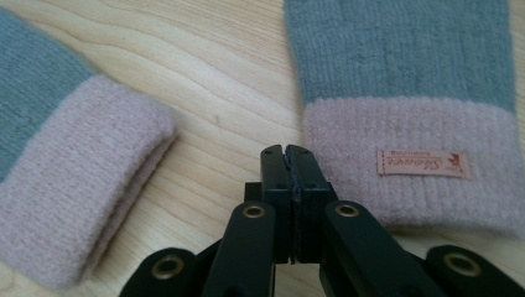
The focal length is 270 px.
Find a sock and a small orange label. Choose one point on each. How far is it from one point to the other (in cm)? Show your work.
Sock: at (404, 63), depth ≈ 12.8 cm
Small orange label: at (414, 162), depth ≈ 11.1 cm
Offset in the image plane ≈ 4.7 cm
Depth offset = 12.8 - 11.1 = 1.7 cm
Distance = sqrt(offset in the image plane^2 + depth offset^2) = sqrt(4.7^2 + 1.7^2) = 5.0 cm
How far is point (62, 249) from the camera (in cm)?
10.0
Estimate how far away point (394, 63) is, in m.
0.128
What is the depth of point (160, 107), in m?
0.118
